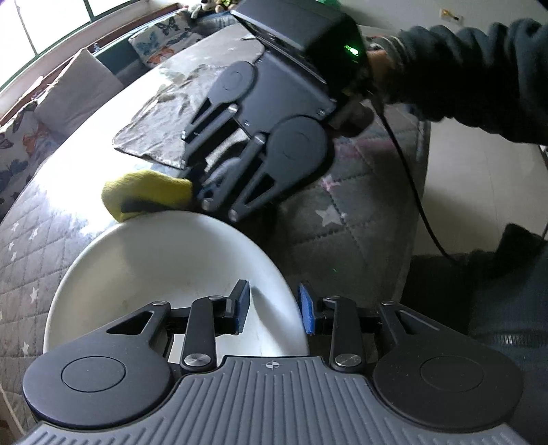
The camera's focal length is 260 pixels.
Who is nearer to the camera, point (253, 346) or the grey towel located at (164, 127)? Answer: point (253, 346)
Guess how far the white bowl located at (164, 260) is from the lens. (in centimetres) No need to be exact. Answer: 19
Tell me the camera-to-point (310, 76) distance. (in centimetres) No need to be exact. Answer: 14
